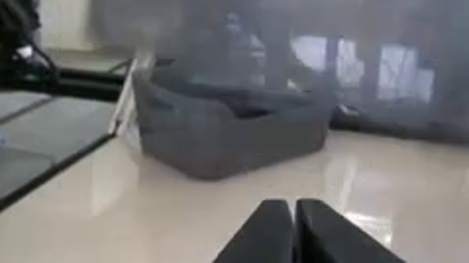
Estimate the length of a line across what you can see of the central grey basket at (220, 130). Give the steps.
Physical size: about 19.9 cm
Edges: (138, 119), (322, 146)
Apparent size = sqrt((322 - 138)^2 + (146 - 119)^2) = 186 px
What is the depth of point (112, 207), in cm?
55.4
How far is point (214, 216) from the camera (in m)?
0.544
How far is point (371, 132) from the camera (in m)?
0.751
